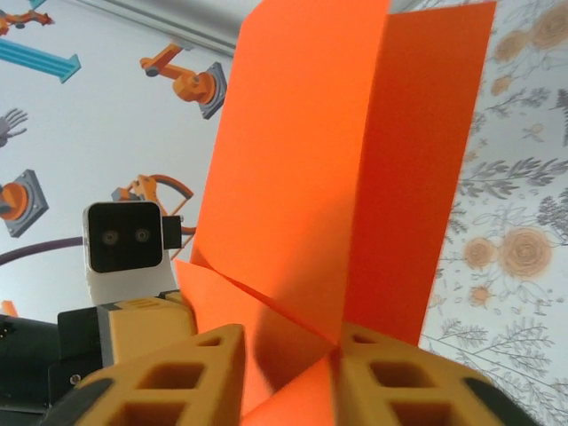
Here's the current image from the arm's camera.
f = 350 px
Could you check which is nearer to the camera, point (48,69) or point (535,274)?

point (535,274)

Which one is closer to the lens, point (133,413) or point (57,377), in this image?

point (133,413)

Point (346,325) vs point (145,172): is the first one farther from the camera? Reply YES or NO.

NO

